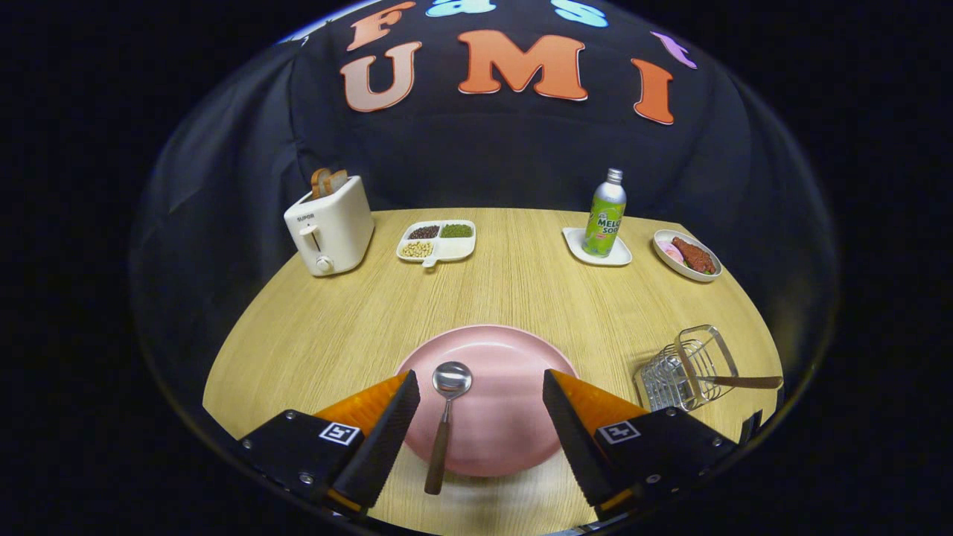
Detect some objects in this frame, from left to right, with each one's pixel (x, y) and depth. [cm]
- white toaster: [331, 234]; 35.3 cm
- white divided plate: [447, 249]; 44.8 cm
- spoon with wooden handle: [452, 380]; 24.0 cm
- pink plate: [502, 425]; 20.2 cm
- green bottle: [609, 200]; 35.4 cm
- white divided plate: [619, 254]; 44.1 cm

